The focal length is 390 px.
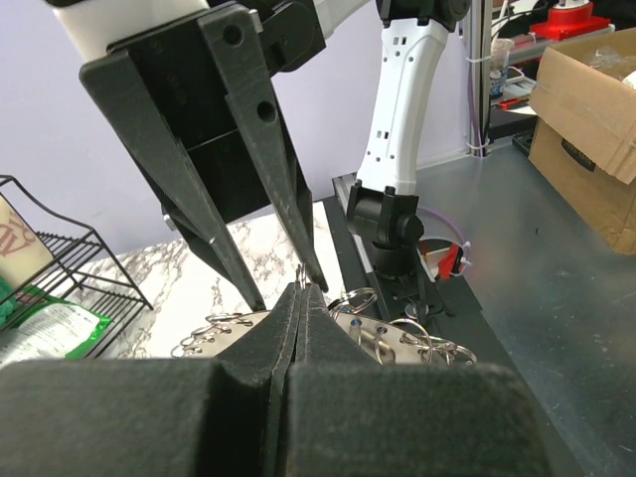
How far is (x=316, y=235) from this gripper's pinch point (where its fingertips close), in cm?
55.1

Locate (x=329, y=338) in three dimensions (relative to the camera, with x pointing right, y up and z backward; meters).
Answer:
(0.002, -0.022, -0.091)

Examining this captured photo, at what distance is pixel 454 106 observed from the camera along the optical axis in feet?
2.43

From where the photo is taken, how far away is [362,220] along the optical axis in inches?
19.40

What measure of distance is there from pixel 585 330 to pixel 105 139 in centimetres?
79.4

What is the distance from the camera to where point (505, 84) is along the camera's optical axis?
1.02 m

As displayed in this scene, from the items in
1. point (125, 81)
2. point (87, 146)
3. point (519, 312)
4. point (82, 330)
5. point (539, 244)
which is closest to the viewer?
point (125, 81)

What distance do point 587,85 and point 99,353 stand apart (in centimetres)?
75.8

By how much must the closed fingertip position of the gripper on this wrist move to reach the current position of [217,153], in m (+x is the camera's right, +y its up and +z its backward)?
(-0.044, 0.063, -0.041)

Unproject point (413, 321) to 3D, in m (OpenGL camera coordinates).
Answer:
(0.119, -0.100, -0.496)

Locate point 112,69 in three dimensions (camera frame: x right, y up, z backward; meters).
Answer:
(-0.079, 0.066, -0.146)

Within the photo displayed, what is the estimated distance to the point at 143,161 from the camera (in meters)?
0.16

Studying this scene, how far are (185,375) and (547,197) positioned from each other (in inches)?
28.26

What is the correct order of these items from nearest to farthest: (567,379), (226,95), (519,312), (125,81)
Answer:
(125,81), (226,95), (567,379), (519,312)

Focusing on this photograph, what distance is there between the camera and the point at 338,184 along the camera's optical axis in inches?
31.88

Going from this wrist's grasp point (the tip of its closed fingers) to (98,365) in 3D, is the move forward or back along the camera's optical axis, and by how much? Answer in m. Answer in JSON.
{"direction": "back", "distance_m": 0.116}

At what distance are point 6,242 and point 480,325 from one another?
59.1cm

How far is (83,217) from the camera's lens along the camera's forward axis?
0.78 m

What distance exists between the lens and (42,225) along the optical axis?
0.78m

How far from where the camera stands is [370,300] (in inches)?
20.73

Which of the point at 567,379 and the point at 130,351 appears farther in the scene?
the point at 130,351

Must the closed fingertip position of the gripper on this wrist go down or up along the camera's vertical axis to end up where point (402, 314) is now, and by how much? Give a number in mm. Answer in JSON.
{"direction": "down", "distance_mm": 75}

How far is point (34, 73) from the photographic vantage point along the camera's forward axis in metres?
0.62

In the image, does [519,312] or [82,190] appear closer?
[519,312]

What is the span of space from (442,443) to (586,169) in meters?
0.62

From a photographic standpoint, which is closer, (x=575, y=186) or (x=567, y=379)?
(x=567, y=379)

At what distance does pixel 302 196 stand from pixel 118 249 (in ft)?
2.49
